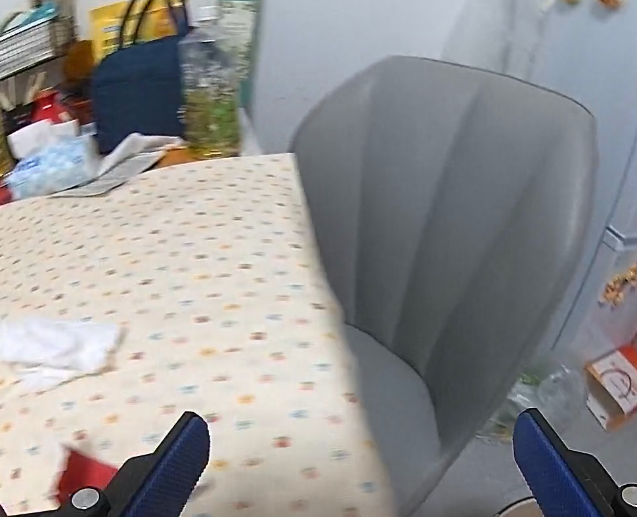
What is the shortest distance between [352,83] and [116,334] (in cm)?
52.7

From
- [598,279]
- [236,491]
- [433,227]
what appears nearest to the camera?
[236,491]

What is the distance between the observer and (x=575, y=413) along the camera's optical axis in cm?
78.2

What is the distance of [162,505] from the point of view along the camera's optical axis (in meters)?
0.075

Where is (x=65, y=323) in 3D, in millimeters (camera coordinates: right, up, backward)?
(-200, -44, -270)

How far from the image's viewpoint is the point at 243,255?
1.199 ft

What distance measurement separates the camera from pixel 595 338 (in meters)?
0.954

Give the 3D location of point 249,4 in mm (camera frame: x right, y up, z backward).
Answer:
(-165, 565, -760)

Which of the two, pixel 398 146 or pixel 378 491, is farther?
pixel 398 146

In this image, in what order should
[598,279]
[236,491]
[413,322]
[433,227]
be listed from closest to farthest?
[236,491] → [433,227] → [413,322] → [598,279]

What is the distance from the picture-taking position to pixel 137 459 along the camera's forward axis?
81mm

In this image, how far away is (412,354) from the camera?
629 millimetres

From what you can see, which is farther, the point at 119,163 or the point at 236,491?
the point at 119,163

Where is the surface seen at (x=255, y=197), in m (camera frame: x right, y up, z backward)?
(-0.073, 0.071, -0.465)

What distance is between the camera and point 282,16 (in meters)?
0.852

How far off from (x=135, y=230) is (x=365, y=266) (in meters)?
0.382

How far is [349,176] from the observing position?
628mm

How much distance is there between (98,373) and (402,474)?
40.9 cm

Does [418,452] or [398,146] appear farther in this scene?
[398,146]

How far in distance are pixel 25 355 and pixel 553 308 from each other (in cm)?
48.0

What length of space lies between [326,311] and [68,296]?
23.4 centimetres

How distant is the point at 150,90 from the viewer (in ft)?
1.894

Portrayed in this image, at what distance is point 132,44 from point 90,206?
0.373 m
